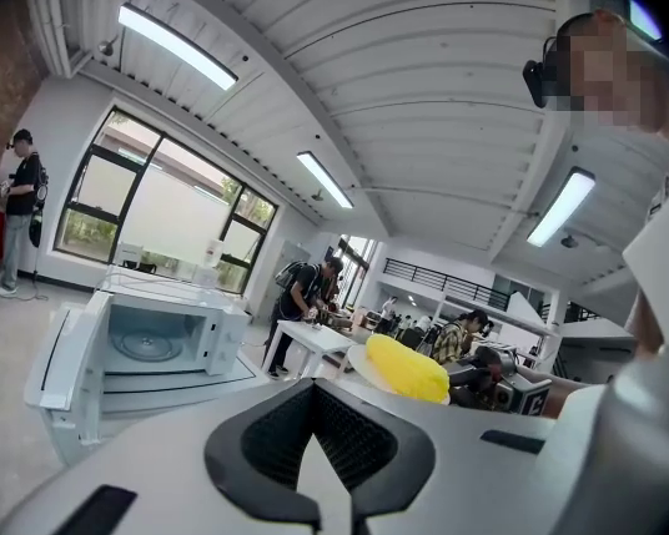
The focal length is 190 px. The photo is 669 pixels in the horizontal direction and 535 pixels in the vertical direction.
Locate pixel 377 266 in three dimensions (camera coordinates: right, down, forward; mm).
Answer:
(1298, -46, 5700)

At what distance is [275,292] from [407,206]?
9.544 ft

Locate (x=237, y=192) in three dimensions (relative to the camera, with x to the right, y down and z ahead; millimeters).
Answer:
(-1802, -1474, 3240)

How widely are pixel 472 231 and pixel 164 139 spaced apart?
4995 mm

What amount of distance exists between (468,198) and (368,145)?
1287 mm

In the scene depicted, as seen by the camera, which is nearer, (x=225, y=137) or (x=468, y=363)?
(x=468, y=363)

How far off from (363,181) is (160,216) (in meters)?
3.124

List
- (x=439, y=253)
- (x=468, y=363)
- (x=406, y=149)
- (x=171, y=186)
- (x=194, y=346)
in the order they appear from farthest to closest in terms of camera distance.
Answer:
(x=439, y=253)
(x=171, y=186)
(x=406, y=149)
(x=194, y=346)
(x=468, y=363)

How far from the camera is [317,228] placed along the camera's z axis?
16.115 feet

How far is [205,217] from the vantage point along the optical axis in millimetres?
2865

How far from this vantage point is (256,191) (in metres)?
3.575

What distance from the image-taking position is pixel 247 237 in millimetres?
3733

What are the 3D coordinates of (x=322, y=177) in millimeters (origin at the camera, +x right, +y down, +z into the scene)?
(-133, -1153, 2328)

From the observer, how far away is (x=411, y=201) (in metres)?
2.765

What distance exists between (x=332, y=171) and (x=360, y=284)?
370.0 cm

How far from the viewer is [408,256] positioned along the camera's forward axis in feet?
18.487

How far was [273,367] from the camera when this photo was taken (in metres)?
2.018

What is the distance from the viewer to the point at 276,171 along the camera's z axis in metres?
3.176

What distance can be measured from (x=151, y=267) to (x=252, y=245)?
2057mm

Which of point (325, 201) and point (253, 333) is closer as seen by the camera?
point (253, 333)

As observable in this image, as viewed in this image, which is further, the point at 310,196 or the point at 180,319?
the point at 310,196

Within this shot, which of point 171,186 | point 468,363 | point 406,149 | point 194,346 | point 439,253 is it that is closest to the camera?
point 468,363

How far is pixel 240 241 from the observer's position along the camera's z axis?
3.609 metres
